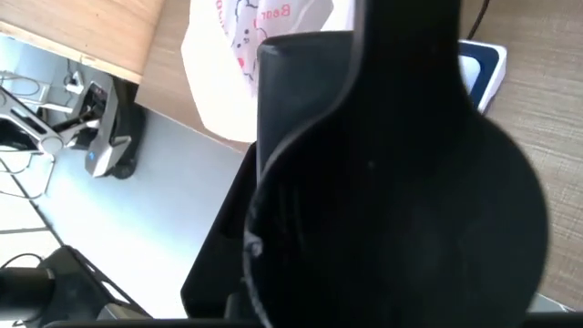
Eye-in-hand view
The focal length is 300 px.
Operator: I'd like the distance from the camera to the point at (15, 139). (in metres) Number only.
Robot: 2.0
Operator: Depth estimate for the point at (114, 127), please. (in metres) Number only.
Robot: 1.6
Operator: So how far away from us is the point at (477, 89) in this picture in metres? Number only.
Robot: 0.3
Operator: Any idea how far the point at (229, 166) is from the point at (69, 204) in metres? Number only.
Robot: 1.5
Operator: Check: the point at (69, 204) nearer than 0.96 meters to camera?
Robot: No
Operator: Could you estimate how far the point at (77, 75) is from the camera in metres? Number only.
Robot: 2.1
